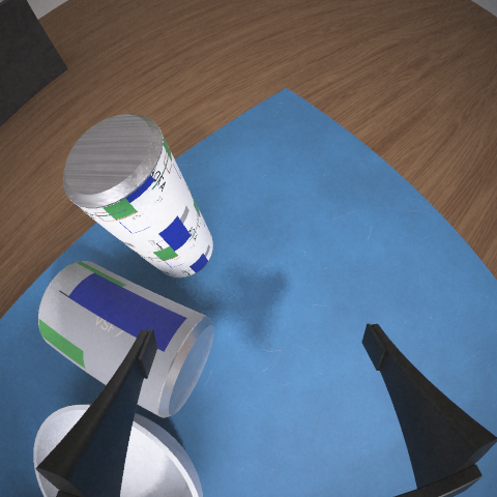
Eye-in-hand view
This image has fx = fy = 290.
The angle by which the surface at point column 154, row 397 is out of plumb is 61°.
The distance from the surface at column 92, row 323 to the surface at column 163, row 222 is 0.075 m.
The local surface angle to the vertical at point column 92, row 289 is 54°.
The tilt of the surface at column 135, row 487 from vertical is 90°.
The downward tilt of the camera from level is 71°.
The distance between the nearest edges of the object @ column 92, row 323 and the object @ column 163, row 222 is 0.018 m.
